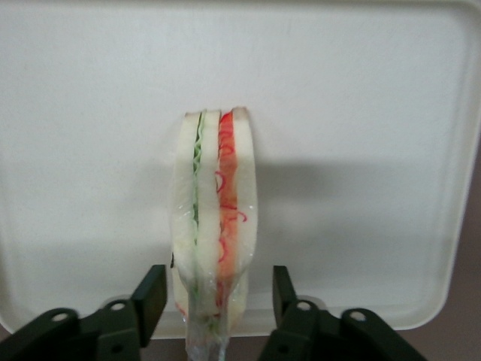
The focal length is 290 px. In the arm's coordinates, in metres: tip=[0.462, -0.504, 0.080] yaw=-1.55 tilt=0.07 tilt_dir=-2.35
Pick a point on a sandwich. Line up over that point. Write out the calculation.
Sandwich: at (214, 218)
Going straight down, the gripper lands at: (220, 277)
Offset right in the picture ~ -0.002 m
Offset up in the picture ~ 0.035 m
Picture right, in the arm's axes = (cos(yaw), sin(yaw)) = (cos(-1.55), sin(-1.55)) = (0.021, -1.000)
Picture up, in the arm's axes = (-sin(yaw), cos(yaw)) = (1.000, 0.021)
Move = offset right * picture right + offset up * picture up = -0.002 * (0.021, -1.000) + 0.035 * (1.000, 0.021) = (0.035, 0.003) m
Target = tip + move = (0.462, -0.504) + (0.035, 0.003) = (0.497, -0.501) m
Distance to move = sqrt(0.035**2 + 0.003**2) = 0.035 m
Already lined up (within 0.02 m)? 0.035 >= 0.02, so no
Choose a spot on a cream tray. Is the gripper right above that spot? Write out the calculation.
Cream tray: at (361, 113)
Going straight down, the gripper lands at: (220, 277)
Offset right in the picture ~ 0.108 m
Offset up in the picture ~ 0.090 m
Picture right, in the arm's axes = (cos(yaw), sin(yaw)) = (cos(-1.55), sin(-1.55)) = (0.021, -1.000)
Picture up, in the arm's axes = (-sin(yaw), cos(yaw)) = (1.000, 0.021)
Move = offset right * picture right + offset up * picture up = 0.108 * (0.021, -1.000) + 0.090 * (1.000, 0.021) = (0.092, -0.106) m
Target = tip + move = (0.462, -0.504) + (0.092, -0.106) = (0.554, -0.610) m
Distance to move = sqrt(0.092**2 + (-0.106)**2) = 0.140 m
Lined up (within 0.02 m)? 0.140 >= 0.02, so no
